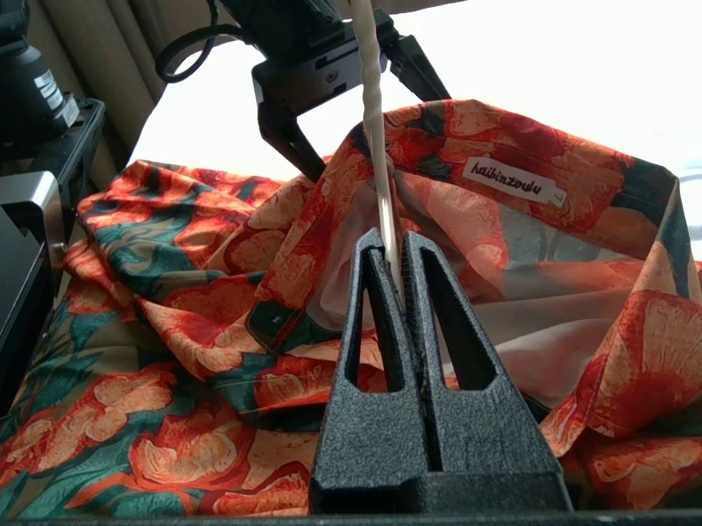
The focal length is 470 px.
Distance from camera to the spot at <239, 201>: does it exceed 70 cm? no
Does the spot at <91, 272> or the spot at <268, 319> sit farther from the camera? spot at <91, 272>
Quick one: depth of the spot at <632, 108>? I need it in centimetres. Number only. 45.9
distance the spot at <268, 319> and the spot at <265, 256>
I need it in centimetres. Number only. 7.2
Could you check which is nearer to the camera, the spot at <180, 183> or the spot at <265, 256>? spot at <265, 256>
